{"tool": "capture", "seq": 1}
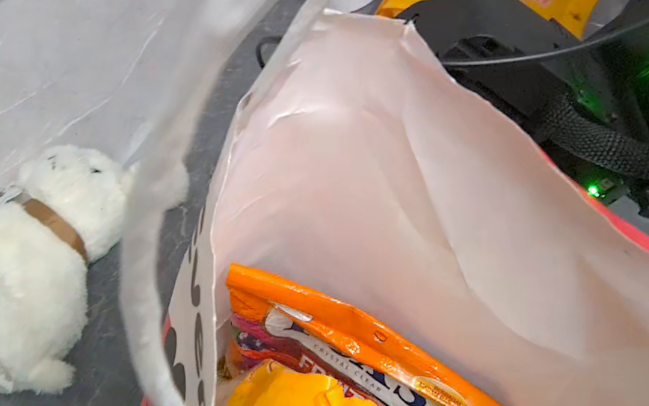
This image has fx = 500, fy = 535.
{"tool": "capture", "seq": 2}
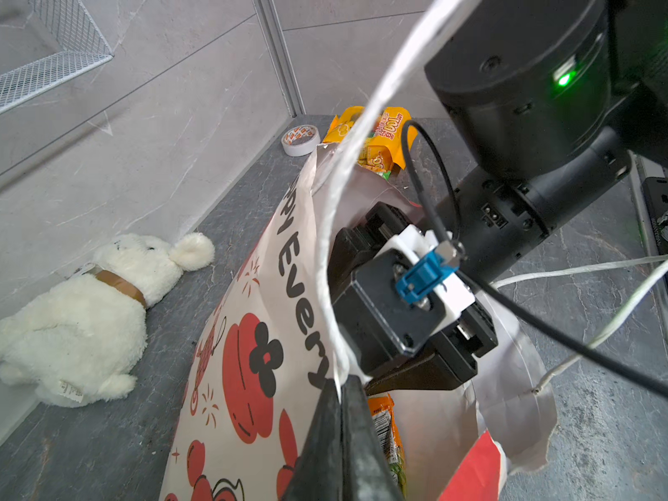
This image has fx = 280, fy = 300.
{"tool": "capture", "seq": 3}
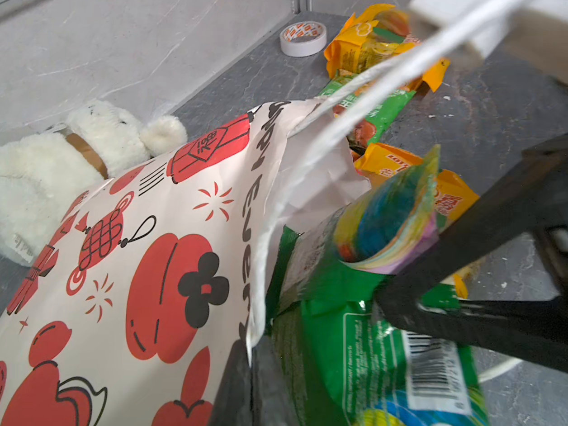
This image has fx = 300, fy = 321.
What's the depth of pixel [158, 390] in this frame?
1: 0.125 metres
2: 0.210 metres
1
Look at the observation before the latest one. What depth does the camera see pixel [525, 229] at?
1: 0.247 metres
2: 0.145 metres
2
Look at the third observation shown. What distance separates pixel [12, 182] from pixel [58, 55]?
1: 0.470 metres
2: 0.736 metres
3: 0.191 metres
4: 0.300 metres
3
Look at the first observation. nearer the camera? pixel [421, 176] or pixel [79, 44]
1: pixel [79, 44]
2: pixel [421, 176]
2
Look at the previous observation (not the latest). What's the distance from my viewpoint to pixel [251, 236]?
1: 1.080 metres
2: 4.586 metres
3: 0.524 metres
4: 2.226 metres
3
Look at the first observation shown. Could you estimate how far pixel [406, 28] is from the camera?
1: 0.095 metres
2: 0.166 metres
2
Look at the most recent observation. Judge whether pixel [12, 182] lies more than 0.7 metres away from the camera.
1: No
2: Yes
1
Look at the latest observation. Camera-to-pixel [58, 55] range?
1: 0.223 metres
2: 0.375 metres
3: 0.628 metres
2
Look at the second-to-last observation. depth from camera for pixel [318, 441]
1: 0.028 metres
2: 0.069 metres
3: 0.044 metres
2
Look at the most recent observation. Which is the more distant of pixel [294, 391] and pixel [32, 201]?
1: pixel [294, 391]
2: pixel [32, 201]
2
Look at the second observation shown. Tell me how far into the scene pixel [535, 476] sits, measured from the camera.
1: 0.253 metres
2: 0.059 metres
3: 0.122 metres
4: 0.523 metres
1
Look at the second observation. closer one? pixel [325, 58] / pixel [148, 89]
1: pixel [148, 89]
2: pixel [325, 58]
1
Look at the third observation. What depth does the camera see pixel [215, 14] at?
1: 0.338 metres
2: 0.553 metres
2
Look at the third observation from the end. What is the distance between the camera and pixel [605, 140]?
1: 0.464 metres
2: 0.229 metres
2
